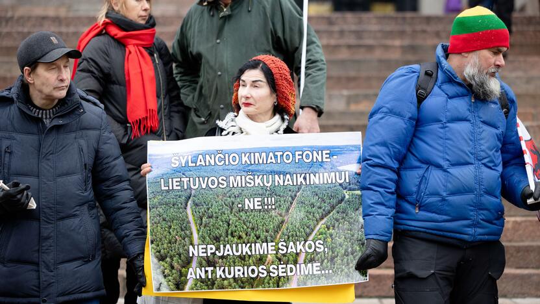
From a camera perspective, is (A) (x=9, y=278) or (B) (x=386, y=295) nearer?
(A) (x=9, y=278)

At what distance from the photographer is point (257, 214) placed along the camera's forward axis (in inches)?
147

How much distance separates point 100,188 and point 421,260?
1.61 metres

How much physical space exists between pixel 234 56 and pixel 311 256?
1479 mm

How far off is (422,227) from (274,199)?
2.35ft

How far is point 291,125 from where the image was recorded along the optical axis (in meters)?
4.72

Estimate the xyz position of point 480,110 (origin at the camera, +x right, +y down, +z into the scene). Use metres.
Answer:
(1.01, -0.20, 3.71)

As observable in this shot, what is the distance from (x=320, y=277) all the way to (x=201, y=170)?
78 centimetres

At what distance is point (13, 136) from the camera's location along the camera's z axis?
3588 millimetres

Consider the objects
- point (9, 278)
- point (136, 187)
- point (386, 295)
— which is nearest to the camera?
point (9, 278)

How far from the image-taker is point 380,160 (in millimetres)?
3646

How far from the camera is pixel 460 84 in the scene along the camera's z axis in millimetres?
3707

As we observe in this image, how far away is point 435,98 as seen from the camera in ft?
12.1

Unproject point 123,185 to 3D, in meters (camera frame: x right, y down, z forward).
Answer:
(-0.73, 0.17, 3.86)

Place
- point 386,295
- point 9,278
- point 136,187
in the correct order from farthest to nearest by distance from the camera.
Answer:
point 386,295 > point 136,187 > point 9,278

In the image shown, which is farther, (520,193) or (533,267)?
(533,267)

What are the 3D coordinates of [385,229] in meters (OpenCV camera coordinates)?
(0.54, 0.36, 3.60)

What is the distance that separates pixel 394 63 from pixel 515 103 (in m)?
5.59

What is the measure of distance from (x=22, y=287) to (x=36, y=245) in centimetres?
20

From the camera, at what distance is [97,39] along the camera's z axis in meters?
4.61

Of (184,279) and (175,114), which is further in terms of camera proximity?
(175,114)

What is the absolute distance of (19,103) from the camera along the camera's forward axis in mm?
3623

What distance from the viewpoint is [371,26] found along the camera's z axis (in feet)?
35.9
